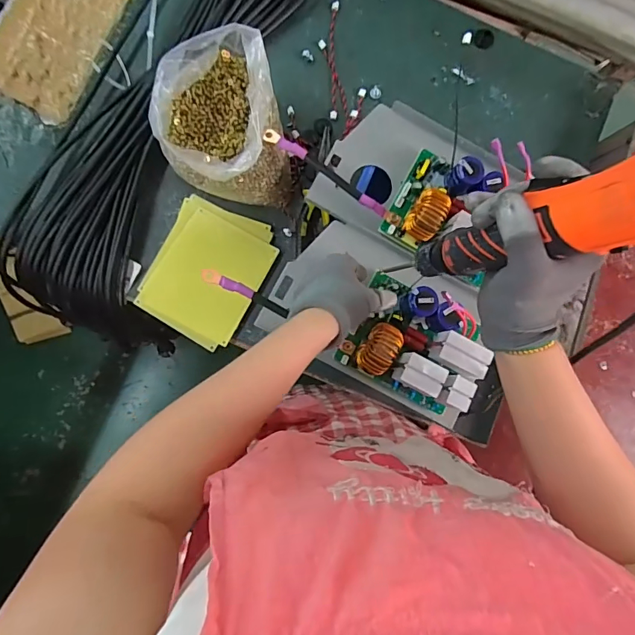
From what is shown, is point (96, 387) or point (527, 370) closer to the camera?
point (527, 370)

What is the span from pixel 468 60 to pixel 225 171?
44.0 cm

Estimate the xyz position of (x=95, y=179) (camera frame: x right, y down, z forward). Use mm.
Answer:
(-294, -183, 592)

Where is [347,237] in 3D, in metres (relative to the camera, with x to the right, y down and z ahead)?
(0.038, -0.100, 0.557)

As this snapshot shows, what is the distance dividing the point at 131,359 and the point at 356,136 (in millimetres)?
1004

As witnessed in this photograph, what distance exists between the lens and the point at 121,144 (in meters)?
0.60

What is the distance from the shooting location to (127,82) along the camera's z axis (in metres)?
0.63

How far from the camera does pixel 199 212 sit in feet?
2.01

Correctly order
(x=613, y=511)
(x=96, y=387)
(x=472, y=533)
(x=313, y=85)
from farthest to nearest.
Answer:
(x=96, y=387)
(x=313, y=85)
(x=613, y=511)
(x=472, y=533)

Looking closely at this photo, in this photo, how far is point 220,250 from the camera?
2.002 ft

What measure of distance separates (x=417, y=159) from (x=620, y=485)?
0.41m

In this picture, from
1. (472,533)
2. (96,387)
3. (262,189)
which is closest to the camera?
(472,533)

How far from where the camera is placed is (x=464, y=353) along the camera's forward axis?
0.48 m

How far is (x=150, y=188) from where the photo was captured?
616 millimetres

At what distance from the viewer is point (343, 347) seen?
1.747 ft

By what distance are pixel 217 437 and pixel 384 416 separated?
188mm

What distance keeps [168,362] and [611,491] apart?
3.924 ft

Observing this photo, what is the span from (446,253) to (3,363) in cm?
136.6

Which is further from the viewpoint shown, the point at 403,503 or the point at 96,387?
the point at 96,387

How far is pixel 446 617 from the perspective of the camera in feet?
0.58

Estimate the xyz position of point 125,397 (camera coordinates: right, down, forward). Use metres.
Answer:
(-0.560, 0.234, 1.300)

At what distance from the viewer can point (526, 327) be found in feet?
1.06

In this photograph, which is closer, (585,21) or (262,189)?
(262,189)
